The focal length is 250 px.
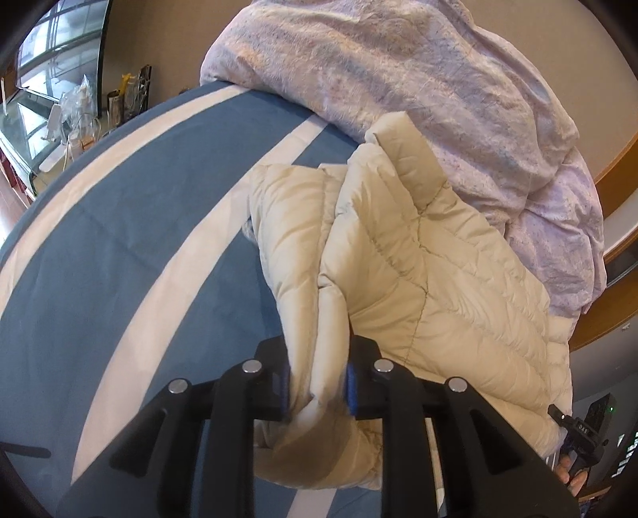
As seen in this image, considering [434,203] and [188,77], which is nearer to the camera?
[434,203]

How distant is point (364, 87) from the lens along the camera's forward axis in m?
0.275

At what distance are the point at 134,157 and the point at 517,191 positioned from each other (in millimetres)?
566

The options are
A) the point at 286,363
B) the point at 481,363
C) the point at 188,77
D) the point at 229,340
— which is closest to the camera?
the point at 286,363

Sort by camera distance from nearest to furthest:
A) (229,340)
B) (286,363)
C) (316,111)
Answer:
(286,363)
(229,340)
(316,111)

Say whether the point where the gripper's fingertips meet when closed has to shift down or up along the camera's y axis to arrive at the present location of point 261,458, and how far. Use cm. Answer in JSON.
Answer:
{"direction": "down", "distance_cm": 5.0}

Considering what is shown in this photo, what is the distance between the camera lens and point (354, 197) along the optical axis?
0.143m

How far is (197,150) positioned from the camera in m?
0.194

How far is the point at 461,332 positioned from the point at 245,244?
183 millimetres

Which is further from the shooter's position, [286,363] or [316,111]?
[316,111]

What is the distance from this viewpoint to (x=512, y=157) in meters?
0.284

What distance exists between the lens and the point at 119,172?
0.144m

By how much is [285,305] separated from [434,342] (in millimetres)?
125

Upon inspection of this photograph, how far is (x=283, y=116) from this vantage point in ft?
0.947

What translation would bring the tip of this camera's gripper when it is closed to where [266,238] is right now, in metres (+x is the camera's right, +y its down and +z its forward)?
(-0.029, -0.047, 0.005)

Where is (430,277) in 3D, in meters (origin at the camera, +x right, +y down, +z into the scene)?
(0.096, 0.015, 0.192)

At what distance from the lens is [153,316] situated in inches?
4.67

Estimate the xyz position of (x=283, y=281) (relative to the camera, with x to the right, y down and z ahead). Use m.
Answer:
(-0.016, 0.010, 0.112)

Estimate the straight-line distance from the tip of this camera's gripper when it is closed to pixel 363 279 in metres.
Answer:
0.038

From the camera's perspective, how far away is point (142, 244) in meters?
0.134

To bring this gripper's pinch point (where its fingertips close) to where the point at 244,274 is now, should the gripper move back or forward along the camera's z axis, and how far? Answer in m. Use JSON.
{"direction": "forward", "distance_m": 0.031}

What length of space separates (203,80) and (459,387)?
1.510ft

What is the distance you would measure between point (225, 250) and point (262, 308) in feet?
0.157

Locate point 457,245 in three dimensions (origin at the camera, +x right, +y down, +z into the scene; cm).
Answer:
(14.2, -1.5, 22.0)

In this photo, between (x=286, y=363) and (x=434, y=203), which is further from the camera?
(x=434, y=203)

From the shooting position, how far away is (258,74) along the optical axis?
26.4 centimetres

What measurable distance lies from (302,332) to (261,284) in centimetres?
7.8
